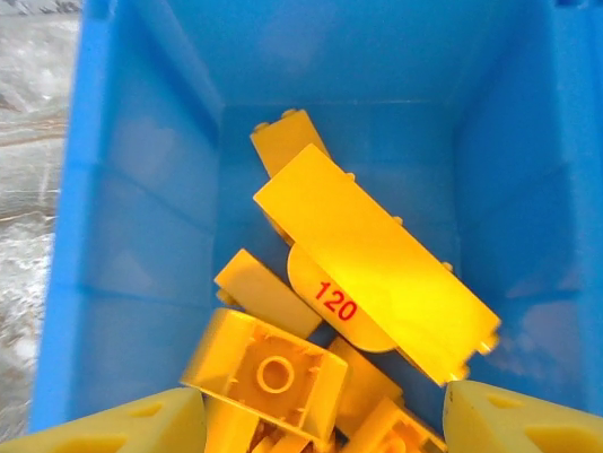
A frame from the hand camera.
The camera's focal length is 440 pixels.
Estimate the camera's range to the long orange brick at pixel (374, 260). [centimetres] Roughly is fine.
16 centimeters
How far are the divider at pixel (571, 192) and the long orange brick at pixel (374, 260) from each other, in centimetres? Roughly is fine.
7 centimeters
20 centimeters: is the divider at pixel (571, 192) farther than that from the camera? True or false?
False
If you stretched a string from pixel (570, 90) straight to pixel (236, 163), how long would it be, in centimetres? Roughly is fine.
16 centimeters
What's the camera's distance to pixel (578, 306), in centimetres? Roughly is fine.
11 centimeters
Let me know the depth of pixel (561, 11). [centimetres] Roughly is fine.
13 centimeters
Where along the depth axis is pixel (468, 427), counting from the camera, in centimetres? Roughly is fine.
8 centimeters
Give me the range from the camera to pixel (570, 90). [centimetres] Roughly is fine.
12 centimeters
